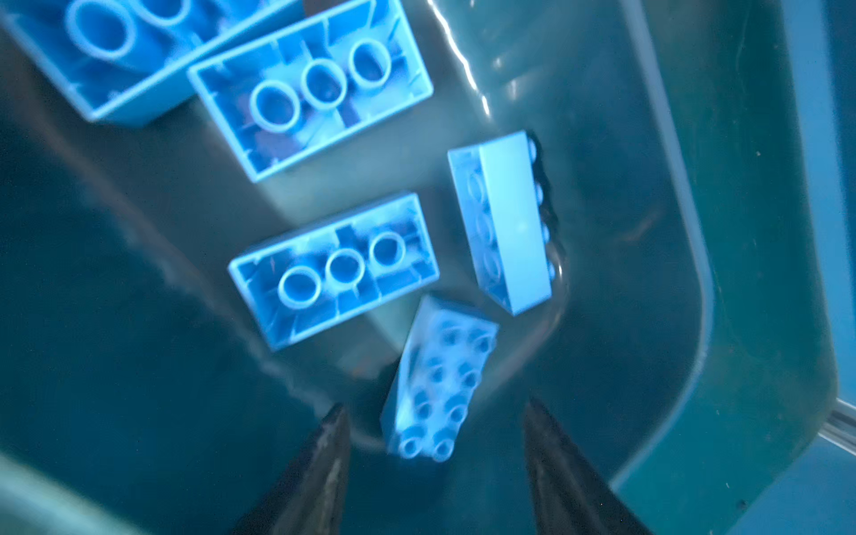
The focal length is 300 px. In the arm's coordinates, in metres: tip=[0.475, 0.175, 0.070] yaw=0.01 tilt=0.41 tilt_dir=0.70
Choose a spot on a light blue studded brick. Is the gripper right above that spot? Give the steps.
Light blue studded brick: pixel (440, 379)
Going straight down, the gripper lands at: (399, 352)
Offset right in the picture ≈ 0.015 m
Offset up in the picture ≈ -0.009 m
Picture right, in the arm's axes = (cos(yaw), sin(yaw)) = (cos(0.01), sin(0.01)) = (1.000, 0.010)
Picture up, in the arm's axes = (-sin(yaw), cos(yaw)) = (-0.010, 1.000)
Move = offset right * picture right + offset up * picture up = 0.015 * (1.000, 0.010) + (-0.009) * (-0.010, 1.000) = (0.015, -0.009) m
New position = tip + move = (0.475, 0.175) + (0.015, -0.009) = (0.490, 0.166) m
Distance to move = sqrt(0.015^2 + (-0.009)^2) = 0.017 m
Lined up (within 0.02 m)? 0.017 < 0.02, so yes
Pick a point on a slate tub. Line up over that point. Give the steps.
Slate tub: pixel (695, 277)
Going straight down, the gripper lands at: (399, 352)
Offset right in the picture ≈ 0.095 m
Offset up in the picture ≈ 0.036 m
Picture right, in the arm's axes = (cos(yaw), sin(yaw)) = (cos(0.01), sin(0.01)) = (1.000, 0.010)
Picture up, in the arm's axes = (-sin(yaw), cos(yaw)) = (-0.010, 1.000)
Move = offset right * picture right + offset up * picture up = 0.095 * (1.000, 0.010) + 0.036 * (-0.010, 1.000) = (0.095, 0.037) m
New position = tip + move = (0.475, 0.175) + (0.095, 0.037) = (0.570, 0.212) m
Distance to move = sqrt(0.095^2 + 0.037^2) = 0.102 m
Already lined up (within 0.02 m)? 0.102 >= 0.02, so no
